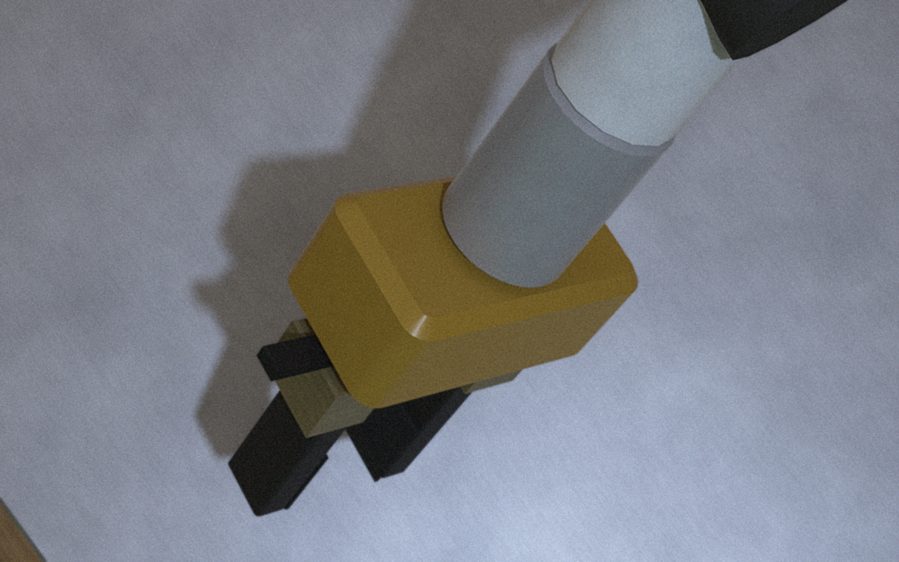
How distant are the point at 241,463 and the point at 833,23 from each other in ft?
1.160

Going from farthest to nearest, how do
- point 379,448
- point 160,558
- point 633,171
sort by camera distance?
point 160,558 → point 379,448 → point 633,171

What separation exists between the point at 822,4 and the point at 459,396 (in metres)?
0.214

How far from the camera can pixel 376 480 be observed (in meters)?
0.590

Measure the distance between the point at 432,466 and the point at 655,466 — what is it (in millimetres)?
98

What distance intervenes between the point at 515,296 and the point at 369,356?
47 mm

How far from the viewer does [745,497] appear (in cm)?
69.8

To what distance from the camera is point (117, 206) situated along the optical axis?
700mm

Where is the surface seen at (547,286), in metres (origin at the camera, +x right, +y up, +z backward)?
(0.030, -0.002, -0.485)

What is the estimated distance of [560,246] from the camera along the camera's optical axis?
46.2cm

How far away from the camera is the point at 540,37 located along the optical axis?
72.2 cm

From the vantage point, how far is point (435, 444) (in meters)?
0.694

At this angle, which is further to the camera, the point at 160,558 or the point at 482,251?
the point at 160,558

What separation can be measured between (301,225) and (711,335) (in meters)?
0.188

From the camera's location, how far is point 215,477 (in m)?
0.686

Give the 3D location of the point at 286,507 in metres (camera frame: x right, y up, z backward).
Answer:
(-0.057, -0.080, -0.563)

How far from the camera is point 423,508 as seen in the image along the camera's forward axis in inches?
27.14

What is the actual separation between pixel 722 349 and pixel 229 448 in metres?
0.221

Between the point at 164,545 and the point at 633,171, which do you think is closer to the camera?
the point at 633,171

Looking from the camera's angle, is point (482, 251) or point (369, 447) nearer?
point (482, 251)

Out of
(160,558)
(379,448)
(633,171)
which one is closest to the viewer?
(633,171)

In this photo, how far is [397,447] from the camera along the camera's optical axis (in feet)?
1.891

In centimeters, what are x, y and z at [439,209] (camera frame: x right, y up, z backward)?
(-0.3, 2.2, -48.3)
